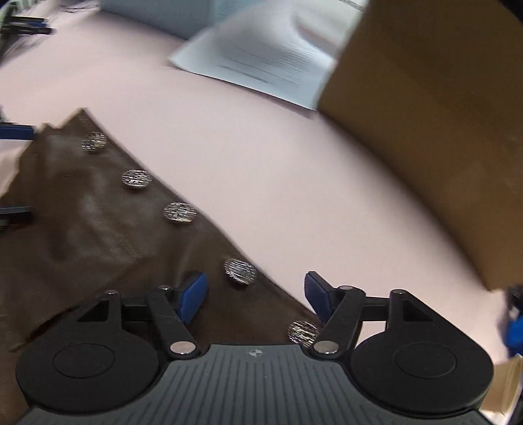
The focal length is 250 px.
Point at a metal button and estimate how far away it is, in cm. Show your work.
Pixel: (239, 269)
Endpoints: (224, 264), (255, 277)
Apparent size = √((255 - 224)² + (277 - 264)²) = 34 px
Real size ≈ 2.6 cm
Depth = focal length · real size / apparent size = 250 · 2.6 / 34 = 19.1 cm
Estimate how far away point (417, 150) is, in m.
0.23
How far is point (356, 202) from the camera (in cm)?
24.4
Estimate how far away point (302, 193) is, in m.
0.23
